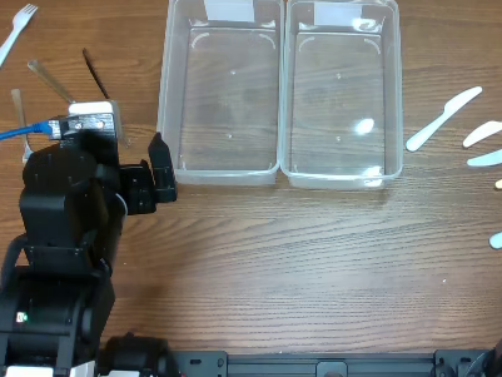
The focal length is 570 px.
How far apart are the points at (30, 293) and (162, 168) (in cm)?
19.4
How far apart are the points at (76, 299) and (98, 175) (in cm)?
10.1
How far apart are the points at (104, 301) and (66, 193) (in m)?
0.099
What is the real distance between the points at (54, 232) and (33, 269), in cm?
5.3
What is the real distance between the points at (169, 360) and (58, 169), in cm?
34.2
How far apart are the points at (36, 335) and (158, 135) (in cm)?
27.0
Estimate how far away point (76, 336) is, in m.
0.439
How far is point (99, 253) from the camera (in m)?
0.503
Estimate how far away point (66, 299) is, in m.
0.447
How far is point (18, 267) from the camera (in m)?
0.485
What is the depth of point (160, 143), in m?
0.615
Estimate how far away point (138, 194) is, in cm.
60.0
